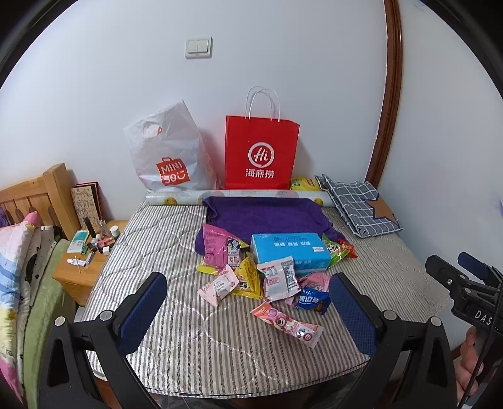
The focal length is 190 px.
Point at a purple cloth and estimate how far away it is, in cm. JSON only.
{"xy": [243, 216], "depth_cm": 55.8}
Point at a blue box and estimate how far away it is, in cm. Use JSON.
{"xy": [308, 250], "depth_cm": 37.0}
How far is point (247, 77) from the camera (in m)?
0.524
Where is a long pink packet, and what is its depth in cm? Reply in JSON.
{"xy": [226, 282], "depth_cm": 32.5}
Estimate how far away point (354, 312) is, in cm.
7.5
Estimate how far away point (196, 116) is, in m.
0.584
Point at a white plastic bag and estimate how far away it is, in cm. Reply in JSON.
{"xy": [170, 156], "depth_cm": 51.4}
